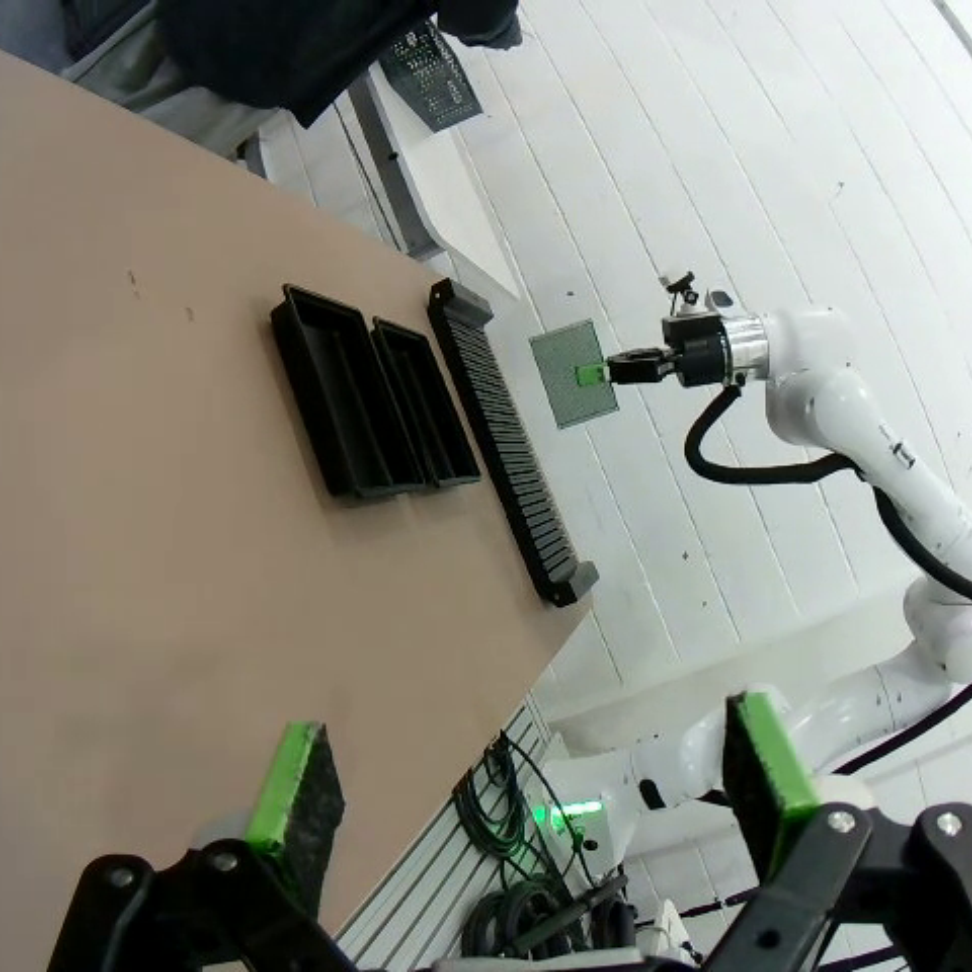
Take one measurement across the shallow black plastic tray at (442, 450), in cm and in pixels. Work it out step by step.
True span ≈ 18.5 cm
Opposite edges: (394, 324), (456, 483)
Span in the image = sqrt((456 - 394)^2 + (483 - 324)^2) = 171 px
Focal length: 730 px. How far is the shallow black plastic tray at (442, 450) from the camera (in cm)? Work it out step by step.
Distance from the camera = focal length * true span / span in the image = 730 * 18.5 / 171 = 79.0 cm
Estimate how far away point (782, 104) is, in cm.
198.4
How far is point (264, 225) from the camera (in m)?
0.609
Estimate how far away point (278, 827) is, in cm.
10.4
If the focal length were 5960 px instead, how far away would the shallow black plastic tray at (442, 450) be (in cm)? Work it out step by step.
Distance from the camera = focal length * true span / span in the image = 5960 * 18.5 / 171 = 644.8 cm
